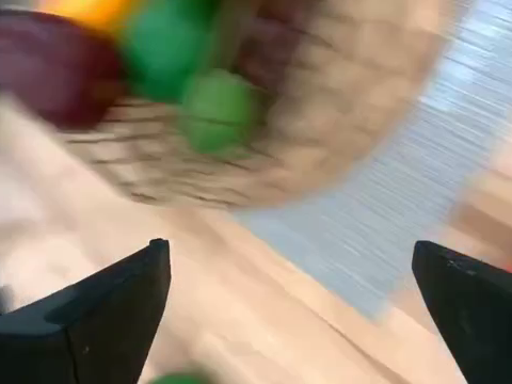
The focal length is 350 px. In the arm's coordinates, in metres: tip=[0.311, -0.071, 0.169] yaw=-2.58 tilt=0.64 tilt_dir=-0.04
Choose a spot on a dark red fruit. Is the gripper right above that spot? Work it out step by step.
Dark red fruit: pixel (44, 58)
Spot straight below the gripper: (401, 218)
Offset right in the image ≈ -0.160 m
Offset up in the image ≈ 0.093 m
Image right, in the arm's axes = (cos(yaw), sin(yaw)) = (cos(-2.58), sin(-2.58)) = (-0.846, -0.533)
Image up, in the arm's axes = (-sin(yaw), cos(yaw)) = (0.533, -0.846)
Move = offset right × image right + offset up × image up = -0.160 × (-0.846, -0.533) + 0.093 × (0.533, -0.846) = (0.185, 0.007) m
Goal = tip + move = (0.311, -0.071) + (0.185, 0.007) = (0.496, -0.064) m
Length of the move = √(0.185² + 0.007²) = 0.185 m
Lined up (within 0.02 m)? 0.185 ≥ 0.02, so no
